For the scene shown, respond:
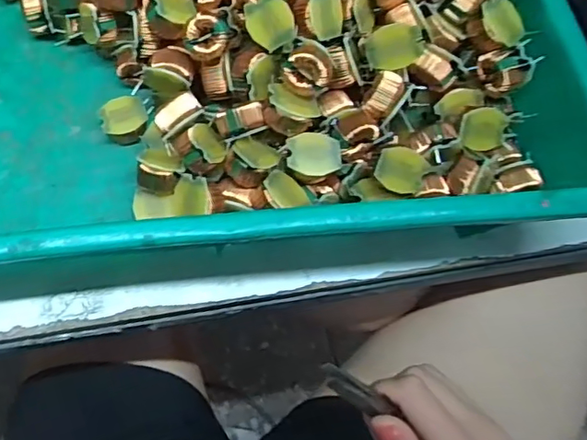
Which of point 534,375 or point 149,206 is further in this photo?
point 534,375

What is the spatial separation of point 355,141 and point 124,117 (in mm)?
144

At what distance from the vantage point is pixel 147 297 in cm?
32.4

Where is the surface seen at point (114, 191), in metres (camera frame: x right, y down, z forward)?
(-0.116, -0.018, 0.333)

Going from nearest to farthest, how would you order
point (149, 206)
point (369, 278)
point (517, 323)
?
point (149, 206) → point (369, 278) → point (517, 323)

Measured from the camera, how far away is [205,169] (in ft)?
1.05

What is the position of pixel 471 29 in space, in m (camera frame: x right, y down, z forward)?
(0.107, -0.120, 0.353)

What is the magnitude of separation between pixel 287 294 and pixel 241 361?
73.5 cm

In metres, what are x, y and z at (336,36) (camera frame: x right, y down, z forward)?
(0.024, -0.111, 0.323)

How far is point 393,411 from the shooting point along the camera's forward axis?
0.32m

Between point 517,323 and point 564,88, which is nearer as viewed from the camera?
point 564,88

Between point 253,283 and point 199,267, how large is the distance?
35 millimetres

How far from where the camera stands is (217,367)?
103.3cm

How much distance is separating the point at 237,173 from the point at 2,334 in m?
0.17

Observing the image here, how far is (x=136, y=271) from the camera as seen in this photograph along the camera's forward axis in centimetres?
32.0

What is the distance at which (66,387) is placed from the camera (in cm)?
45.0

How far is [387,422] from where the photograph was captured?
1.010 feet

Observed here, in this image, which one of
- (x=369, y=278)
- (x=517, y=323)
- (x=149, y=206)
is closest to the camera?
(x=149, y=206)

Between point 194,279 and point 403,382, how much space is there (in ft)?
0.42

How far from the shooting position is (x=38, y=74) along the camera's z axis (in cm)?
34.4

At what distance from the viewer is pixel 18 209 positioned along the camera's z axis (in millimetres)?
316

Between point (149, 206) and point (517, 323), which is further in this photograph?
point (517, 323)

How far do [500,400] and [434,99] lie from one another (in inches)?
10.10
